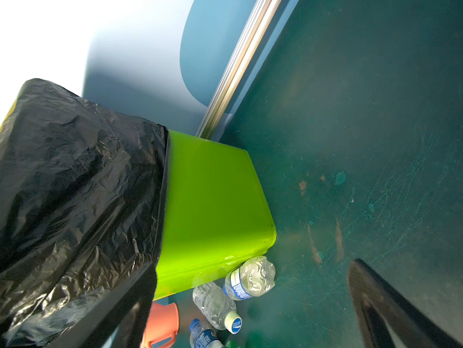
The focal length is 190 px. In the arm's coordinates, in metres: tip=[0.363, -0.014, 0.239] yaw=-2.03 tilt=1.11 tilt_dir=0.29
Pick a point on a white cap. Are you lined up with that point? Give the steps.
White cap: pixel (233, 322)
Going straight down, the gripper lands at: (400, 236)
Offset right in the picture ≈ -0.298 m
Offset up in the picture ≈ -0.174 m
Picture right, in the arm's axes = (cos(yaw), sin(yaw)) = (cos(-2.03), sin(-2.03)) = (-0.443, -0.896)
Picture up, in the arm's axes = (-sin(yaw), cos(yaw)) = (0.896, -0.443)
Move = offset right × picture right + offset up × picture up = -0.298 × (-0.443, -0.896) + (-0.174) × (0.896, -0.443) = (-0.024, 0.344) m
Target = tip + move = (0.363, -0.014) + (-0.024, 0.344) = (0.339, 0.330) m
Length of the move = √((-0.024)² + 0.344²) = 0.345 m
Lined up (within 0.02 m)? 0.345 ≥ 0.02, so no
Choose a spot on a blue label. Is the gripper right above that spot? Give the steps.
Blue label: pixel (237, 286)
Going straight down, the gripper lands at: (400, 236)
Offset right in the picture ≈ -0.251 m
Offset up in the picture ≈ -0.099 m
Picture right, in the arm's axes = (cos(yaw), sin(yaw)) = (cos(-2.03), sin(-2.03)) = (-0.443, -0.896)
Picture up, in the arm's axes = (-sin(yaw), cos(yaw)) = (0.896, -0.443)
Move = offset right × picture right + offset up × picture up = -0.251 × (-0.443, -0.896) + (-0.099) × (0.896, -0.443) = (0.022, 0.269) m
Target = tip + move = (0.363, -0.014) + (0.022, 0.269) = (0.385, 0.255) m
Length of the move = √(0.022² + 0.269²) = 0.270 m
Lined up (within 0.02 m)? 0.270 ≥ 0.02, so no
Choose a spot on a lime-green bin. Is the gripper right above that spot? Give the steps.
Lime-green bin: pixel (216, 204)
Going straight down, the gripper lands at: (400, 236)
Offset right in the picture ≈ -0.212 m
Offset up in the picture ≈ 0.039 m
Picture right, in the arm's axes = (cos(yaw), sin(yaw)) = (cos(-2.03), sin(-2.03)) = (-0.443, -0.896)
Picture up, in the arm's axes = (-sin(yaw), cos(yaw)) = (0.896, -0.443)
Move = offset right × picture right + offset up × picture up = -0.212 × (-0.443, -0.896) + 0.039 × (0.896, -0.443) = (0.129, 0.173) m
Target = tip + move = (0.363, -0.014) + (0.129, 0.173) = (0.492, 0.159) m
Length of the move = √(0.129² + 0.173²) = 0.216 m
Lined up (within 0.02 m)? 0.216 ≥ 0.02, so no
